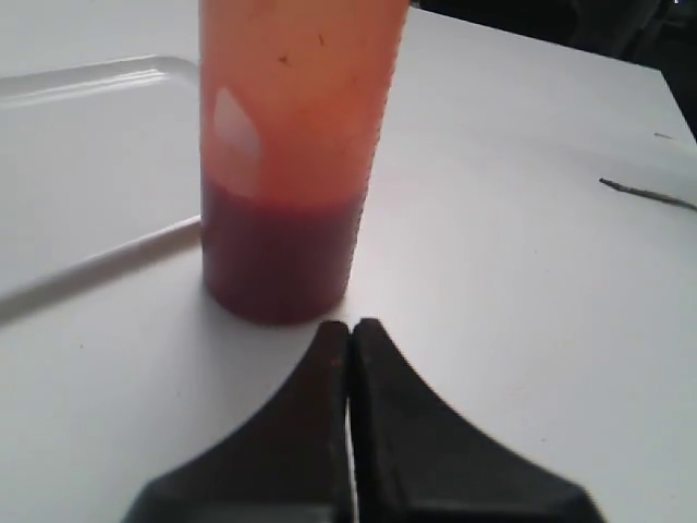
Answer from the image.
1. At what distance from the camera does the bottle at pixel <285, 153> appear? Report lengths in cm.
Approx. 17.8 centimeters
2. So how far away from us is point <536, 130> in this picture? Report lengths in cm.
Approx. 44.9 centimeters
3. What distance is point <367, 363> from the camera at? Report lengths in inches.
Approx. 3.9 inches
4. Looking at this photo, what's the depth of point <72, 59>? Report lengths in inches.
Approx. 16.0 inches
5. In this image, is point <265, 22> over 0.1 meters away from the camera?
Yep
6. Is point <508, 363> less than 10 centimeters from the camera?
Nope
